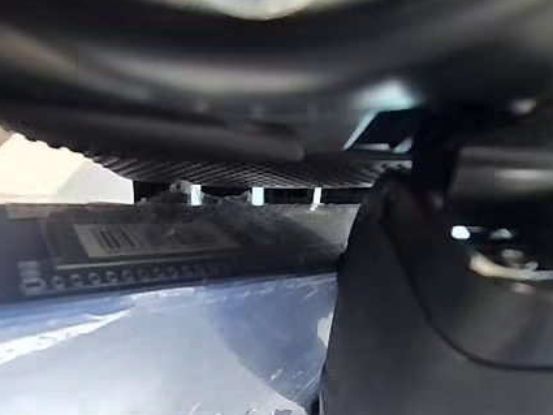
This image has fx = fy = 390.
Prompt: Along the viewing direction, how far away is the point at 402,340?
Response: 0.054 metres

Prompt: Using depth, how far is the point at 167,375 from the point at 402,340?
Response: 0.042 metres

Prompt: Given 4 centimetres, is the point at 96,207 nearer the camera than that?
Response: No

